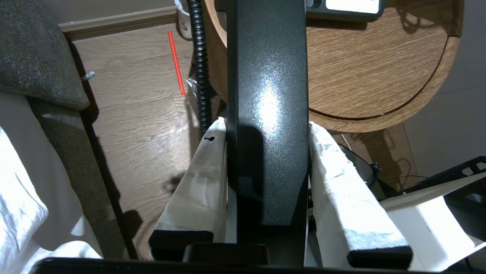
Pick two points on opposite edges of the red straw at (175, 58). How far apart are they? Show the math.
Real size ≈ 23.4 cm
Endpoints: (169, 30), (183, 96)
Size in pixels = √((183 - 169)² + (96 - 30)²) = 67 px
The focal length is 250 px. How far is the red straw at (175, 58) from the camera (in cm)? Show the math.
Depth = focal length · real size / size in pixels = 250 · 23.4 / 67 = 87.3 cm
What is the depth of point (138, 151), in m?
0.806
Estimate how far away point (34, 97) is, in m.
0.462
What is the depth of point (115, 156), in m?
0.791
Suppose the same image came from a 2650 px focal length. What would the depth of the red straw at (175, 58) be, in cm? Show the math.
Depth = focal length · real size / size in pixels = 2650 · 23.4 / 67 = 925.5 cm
